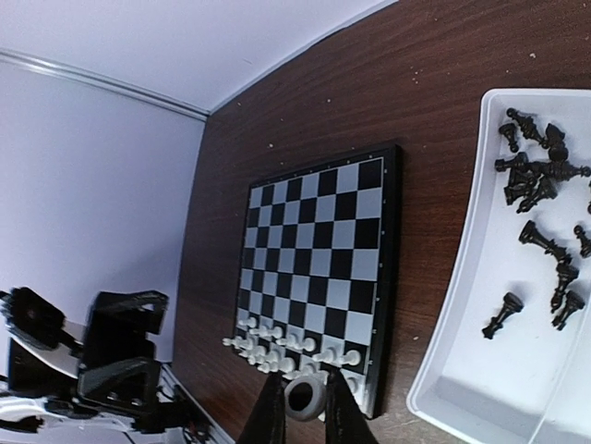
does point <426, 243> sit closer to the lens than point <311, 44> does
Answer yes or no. yes
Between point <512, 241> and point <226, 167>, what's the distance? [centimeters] 55
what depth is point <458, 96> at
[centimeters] 27
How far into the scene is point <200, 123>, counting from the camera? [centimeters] 85
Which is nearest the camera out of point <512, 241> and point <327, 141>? point <512, 241>
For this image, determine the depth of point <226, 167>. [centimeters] 64
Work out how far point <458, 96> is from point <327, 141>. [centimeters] 19
